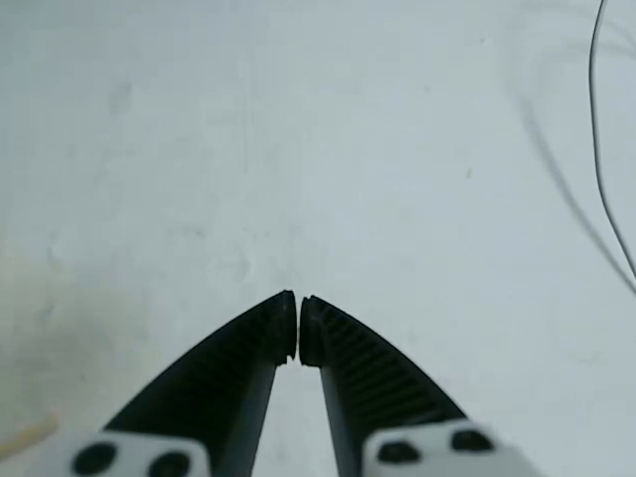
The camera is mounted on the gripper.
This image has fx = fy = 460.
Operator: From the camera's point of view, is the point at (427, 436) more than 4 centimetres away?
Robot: yep
